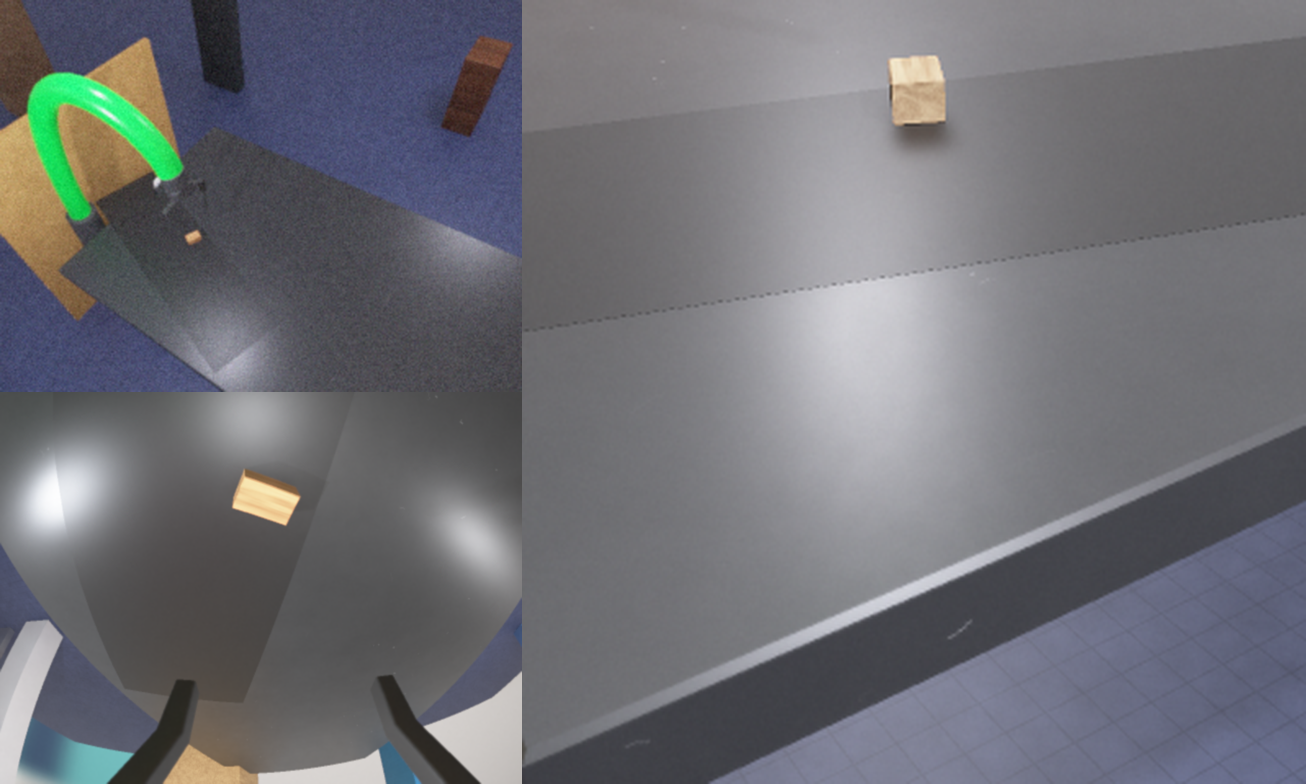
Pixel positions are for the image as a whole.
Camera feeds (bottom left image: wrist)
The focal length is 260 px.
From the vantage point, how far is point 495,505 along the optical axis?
17.0cm

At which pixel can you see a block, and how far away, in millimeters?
(265, 497), 153 millimeters

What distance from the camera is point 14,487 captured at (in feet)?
0.448

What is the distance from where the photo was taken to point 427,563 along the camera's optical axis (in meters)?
0.219

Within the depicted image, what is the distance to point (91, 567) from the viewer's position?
20.2 cm

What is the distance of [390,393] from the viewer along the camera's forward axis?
0.120 m

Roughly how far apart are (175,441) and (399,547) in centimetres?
19.9

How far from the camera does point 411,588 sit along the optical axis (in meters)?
0.241

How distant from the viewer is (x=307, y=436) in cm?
14.3

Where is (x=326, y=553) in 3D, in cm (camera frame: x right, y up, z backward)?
(5.5, 2.8, -20.8)

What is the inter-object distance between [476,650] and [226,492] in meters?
0.525

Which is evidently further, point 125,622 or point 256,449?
point 125,622

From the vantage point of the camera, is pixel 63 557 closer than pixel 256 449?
No

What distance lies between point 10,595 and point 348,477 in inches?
69.41

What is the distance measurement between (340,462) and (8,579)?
1.665 m

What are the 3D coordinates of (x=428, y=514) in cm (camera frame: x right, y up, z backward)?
(14.5, 6.3, -18.3)

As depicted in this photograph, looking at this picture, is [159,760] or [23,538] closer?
[159,760]

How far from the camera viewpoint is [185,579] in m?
0.219
